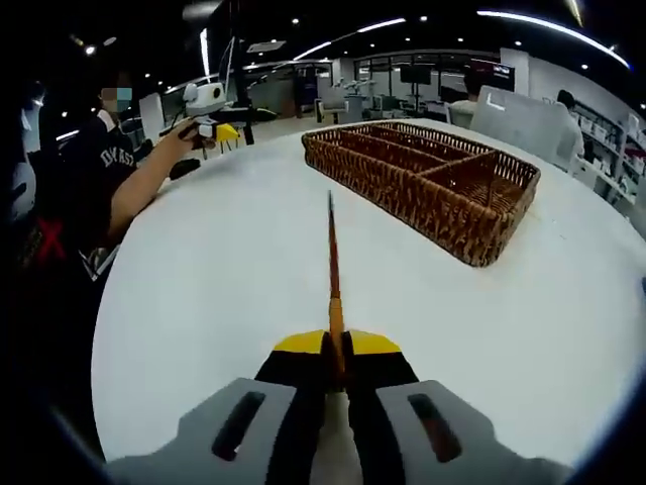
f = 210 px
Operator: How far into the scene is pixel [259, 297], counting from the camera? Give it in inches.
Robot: 6.0 in.
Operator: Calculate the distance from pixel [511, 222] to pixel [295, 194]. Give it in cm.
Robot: 25.2 cm.
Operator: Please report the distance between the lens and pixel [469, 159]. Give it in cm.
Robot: 22.9 cm.
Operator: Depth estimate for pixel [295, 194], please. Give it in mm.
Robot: 281 mm.
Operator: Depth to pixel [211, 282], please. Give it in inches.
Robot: 6.5 in.
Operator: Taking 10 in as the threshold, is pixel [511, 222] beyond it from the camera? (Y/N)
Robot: N.
